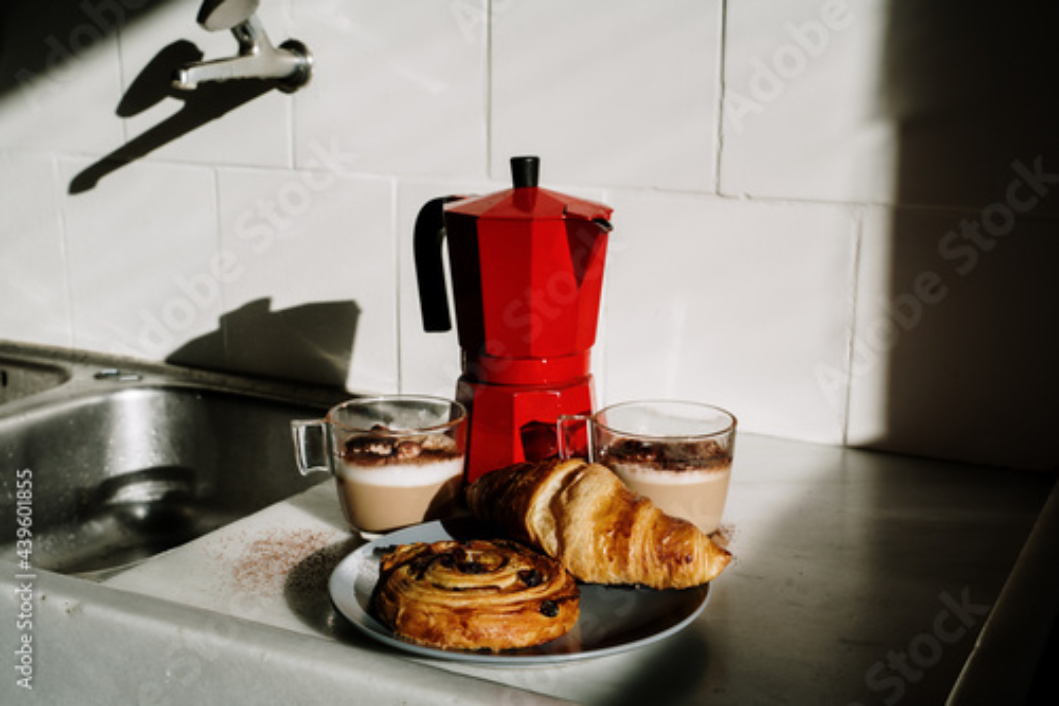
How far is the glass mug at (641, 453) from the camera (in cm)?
79.2
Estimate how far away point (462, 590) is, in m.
0.638
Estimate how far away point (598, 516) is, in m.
0.697
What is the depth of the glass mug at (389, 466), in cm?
81.7
